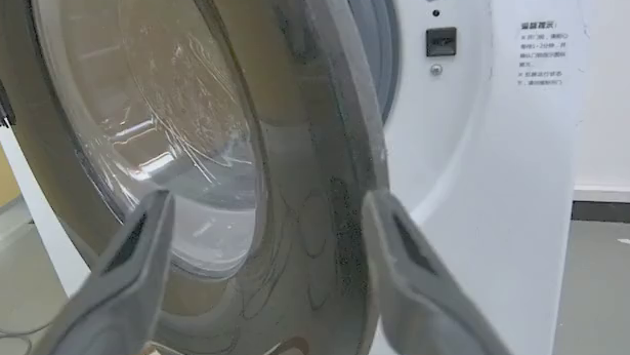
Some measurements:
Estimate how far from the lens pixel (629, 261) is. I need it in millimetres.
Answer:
Around 887 millimetres
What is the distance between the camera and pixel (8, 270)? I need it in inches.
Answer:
Around 42.7 inches
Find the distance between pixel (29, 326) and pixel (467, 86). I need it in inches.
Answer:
Around 35.3 inches
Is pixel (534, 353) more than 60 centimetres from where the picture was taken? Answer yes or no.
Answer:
No
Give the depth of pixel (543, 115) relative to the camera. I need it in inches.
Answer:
Around 15.5 inches
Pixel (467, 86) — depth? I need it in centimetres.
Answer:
Around 41.5 centimetres
